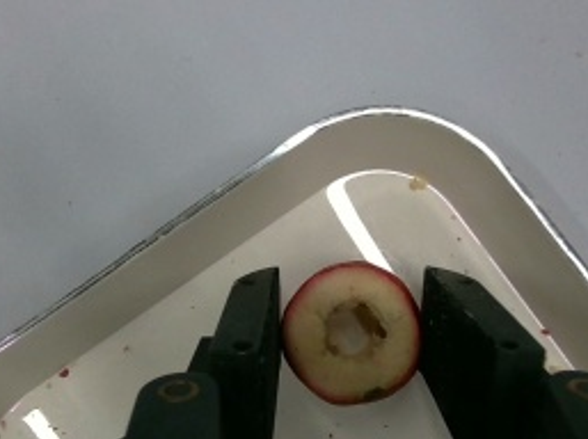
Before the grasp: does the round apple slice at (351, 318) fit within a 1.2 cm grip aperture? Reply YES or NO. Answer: NO
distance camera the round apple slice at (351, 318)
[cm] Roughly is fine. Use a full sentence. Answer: The distance between the lens and the round apple slice at (351, 318) is 9 cm.
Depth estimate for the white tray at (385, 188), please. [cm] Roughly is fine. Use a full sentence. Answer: The z-distance from the camera to the white tray at (385, 188) is 12 cm.
